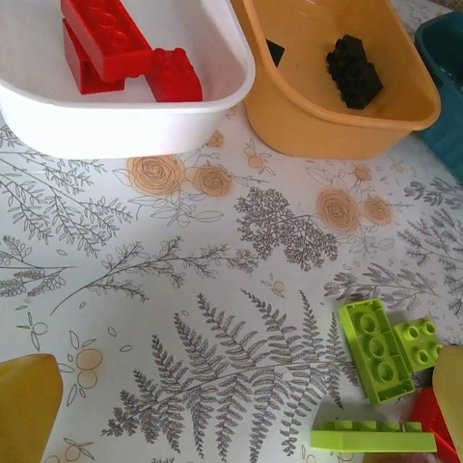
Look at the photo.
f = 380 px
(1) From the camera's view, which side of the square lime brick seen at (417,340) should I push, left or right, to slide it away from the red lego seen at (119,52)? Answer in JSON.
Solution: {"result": "left"}
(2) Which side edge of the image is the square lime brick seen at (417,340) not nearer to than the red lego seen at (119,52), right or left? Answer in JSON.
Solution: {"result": "left"}
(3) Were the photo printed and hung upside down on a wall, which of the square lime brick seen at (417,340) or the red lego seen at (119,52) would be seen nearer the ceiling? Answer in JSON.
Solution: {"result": "the square lime brick"}
